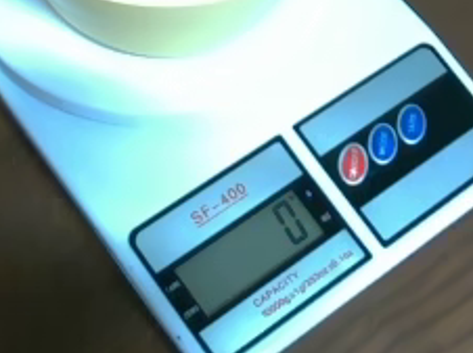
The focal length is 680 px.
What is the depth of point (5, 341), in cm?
23.9
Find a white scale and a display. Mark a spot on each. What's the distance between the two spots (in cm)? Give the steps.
White scale: at (266, 163), depth: about 24.4 cm
Display: at (239, 260), depth: about 23.4 cm
Difference across the image: about 3.6 cm
Depth difference = 24.4 - 23.4 = 1.0 cm
Total distance = sqrt(difference across the image^2 + depth difference^2) = sqrt(3.6^2 + 1.0^2) = 3.7 cm
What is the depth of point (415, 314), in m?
0.250
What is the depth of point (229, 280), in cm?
23.2
